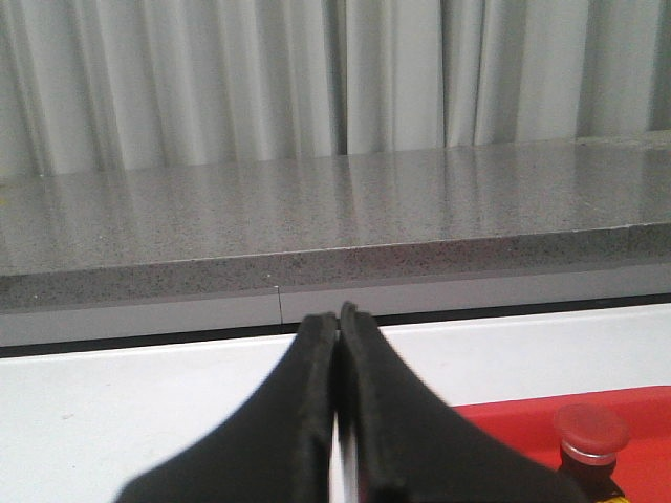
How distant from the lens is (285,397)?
0.271ft

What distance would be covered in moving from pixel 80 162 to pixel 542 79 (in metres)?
0.96

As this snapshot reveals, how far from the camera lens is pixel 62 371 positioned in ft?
1.75

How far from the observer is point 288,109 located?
106.3cm

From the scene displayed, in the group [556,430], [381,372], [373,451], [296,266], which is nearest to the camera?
[373,451]

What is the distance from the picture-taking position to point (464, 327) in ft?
1.85

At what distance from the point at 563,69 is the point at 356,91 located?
16.10 inches

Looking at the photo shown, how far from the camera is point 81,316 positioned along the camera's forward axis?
1.850 feet

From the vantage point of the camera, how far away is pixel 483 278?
1.865 ft

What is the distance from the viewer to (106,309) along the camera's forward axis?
0.56 m

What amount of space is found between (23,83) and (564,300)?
41.27 inches

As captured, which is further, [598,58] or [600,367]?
[598,58]

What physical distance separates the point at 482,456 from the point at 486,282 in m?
0.53

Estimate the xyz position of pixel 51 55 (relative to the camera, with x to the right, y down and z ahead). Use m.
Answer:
(-0.544, -0.331, 0.991)

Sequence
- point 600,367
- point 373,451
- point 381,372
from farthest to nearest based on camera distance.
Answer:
point 600,367, point 381,372, point 373,451

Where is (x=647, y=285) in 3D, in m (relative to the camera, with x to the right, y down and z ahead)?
(0.350, 0.064, 0.583)

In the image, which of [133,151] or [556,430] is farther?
[133,151]

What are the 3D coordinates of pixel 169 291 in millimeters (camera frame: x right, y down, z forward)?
(-180, 69, 557)

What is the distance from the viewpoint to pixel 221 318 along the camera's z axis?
1.892 ft

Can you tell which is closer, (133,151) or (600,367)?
(600,367)

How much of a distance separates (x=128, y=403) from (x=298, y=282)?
0.653 ft

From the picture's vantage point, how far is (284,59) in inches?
40.53

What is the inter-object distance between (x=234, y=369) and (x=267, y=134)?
0.62m
